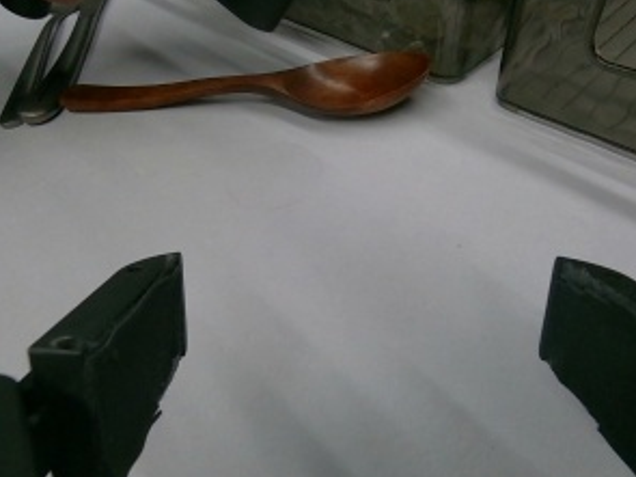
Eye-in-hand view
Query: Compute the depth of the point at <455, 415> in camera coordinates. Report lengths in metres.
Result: 0.121 m
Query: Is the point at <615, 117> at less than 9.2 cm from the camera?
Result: No
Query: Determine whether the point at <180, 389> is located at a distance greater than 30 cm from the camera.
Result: No
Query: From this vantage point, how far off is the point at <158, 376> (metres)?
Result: 0.080 m
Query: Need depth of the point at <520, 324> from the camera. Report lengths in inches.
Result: 5.3 in
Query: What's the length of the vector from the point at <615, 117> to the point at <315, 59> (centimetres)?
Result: 14.2 cm
